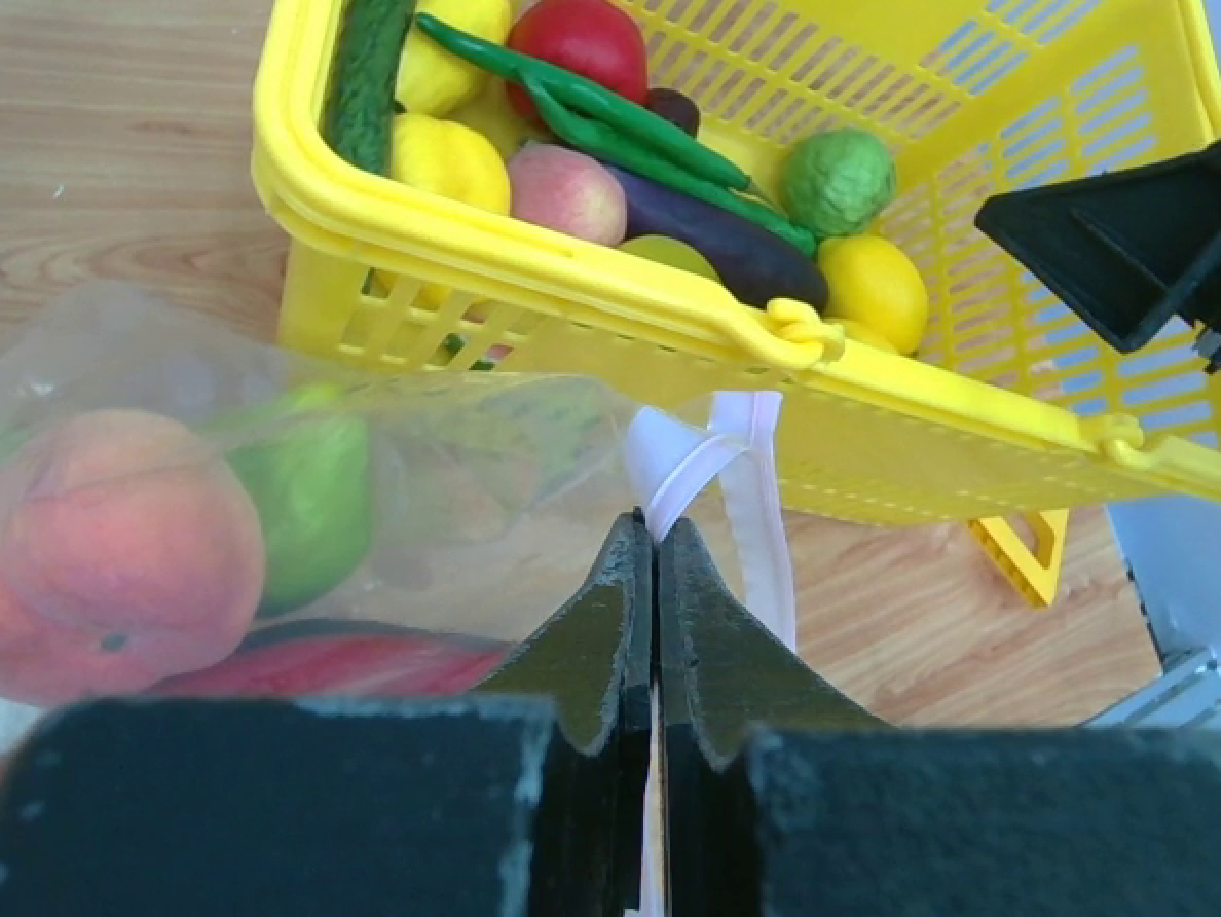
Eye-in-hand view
1. Before I do anything, I need to know how wide the food seen at (870, 270) is. No need to be exact.
The estimated width of the food seen at (870, 270) is 5 cm.
2. How long does the food seen at (870, 270) measure from end to end? No need to be exact.
From one end to the other, the food seen at (870, 270) is roughly 8 cm.
3. depth from camera for the food seen at (870, 270)
No need to be exact.
The camera is separated from the food seen at (870, 270) by 56 cm.
